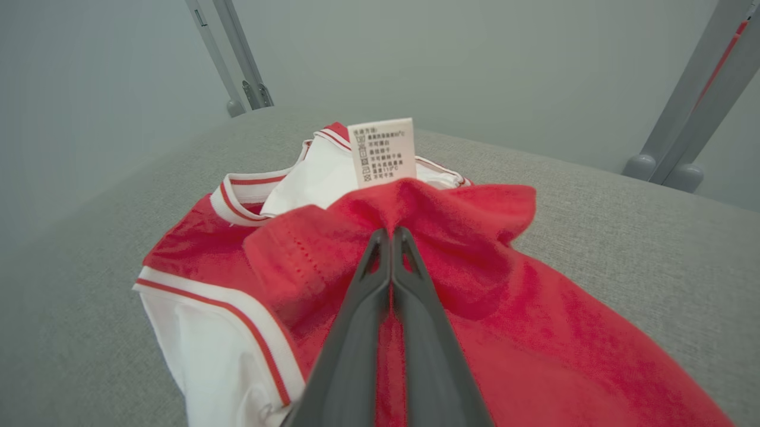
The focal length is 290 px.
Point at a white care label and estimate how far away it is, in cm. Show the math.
Position in the image: (382, 150)
Edges: (352, 157), (414, 147)
Span in pixels = √((414 − 352)² + (157 − 147)²) = 63 px
Physical span ≈ 2.6 cm
Depth = focal length × physical span / span in pixels = 290 × 2.6 / 63 = 12.0 cm
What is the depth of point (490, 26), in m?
0.472
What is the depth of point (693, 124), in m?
0.403
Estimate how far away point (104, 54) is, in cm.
55.0
